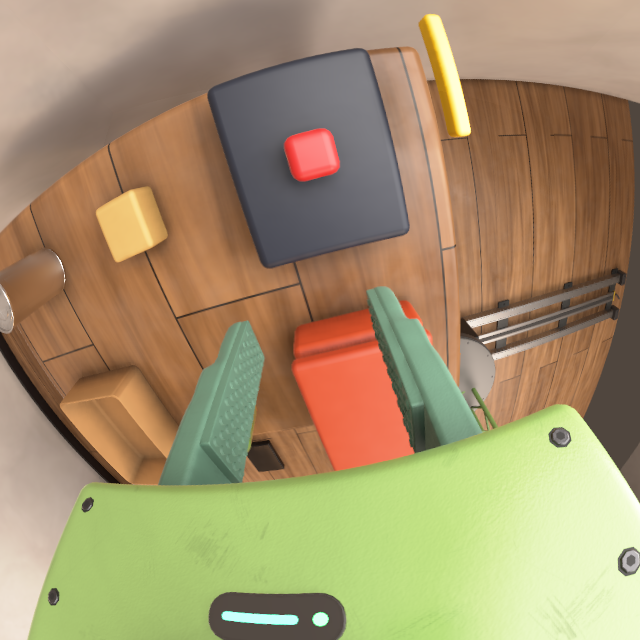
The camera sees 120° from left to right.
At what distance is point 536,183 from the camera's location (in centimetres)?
92.7

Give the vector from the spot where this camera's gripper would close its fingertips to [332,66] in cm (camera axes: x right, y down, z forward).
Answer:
(1.2, -16.9, 1.1)

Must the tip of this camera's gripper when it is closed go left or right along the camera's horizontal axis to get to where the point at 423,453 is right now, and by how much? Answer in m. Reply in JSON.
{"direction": "right", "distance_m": 0.021}

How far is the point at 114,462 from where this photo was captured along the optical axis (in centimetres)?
35.8

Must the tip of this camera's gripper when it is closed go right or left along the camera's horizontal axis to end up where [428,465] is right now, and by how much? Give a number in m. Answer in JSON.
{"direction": "right", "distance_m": 0.021}

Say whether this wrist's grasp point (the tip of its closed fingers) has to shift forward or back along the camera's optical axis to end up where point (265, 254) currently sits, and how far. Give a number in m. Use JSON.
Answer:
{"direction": "forward", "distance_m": 0.076}

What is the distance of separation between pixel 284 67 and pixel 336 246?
138 millimetres

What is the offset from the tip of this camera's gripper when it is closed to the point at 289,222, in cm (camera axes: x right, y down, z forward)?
(-1.8, -6.8, 6.5)

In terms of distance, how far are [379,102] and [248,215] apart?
124 millimetres

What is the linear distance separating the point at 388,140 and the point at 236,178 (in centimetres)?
11.0

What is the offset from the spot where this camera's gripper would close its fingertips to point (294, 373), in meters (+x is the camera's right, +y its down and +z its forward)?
(-0.017, 0.046, 0.103)

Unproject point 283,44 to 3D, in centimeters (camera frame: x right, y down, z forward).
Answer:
(-6.0, -45.0, 35.4)

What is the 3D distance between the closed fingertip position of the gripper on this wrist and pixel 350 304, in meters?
0.159

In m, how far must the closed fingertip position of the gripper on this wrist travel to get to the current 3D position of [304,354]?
0.126

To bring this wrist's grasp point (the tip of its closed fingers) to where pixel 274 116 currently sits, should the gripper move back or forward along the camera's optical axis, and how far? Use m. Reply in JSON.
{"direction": "forward", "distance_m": 0.028}

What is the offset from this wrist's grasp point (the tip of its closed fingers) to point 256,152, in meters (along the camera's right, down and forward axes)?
(-0.040, -0.113, 0.040)

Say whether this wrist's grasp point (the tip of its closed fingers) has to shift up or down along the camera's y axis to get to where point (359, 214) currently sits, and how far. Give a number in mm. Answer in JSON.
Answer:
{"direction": "up", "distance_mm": 74}

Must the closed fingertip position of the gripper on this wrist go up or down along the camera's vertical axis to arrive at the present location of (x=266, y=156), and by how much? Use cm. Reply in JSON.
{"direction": "up", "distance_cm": 11.1}

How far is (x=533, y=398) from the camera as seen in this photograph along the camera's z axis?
1511mm

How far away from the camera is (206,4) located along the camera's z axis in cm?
18.3
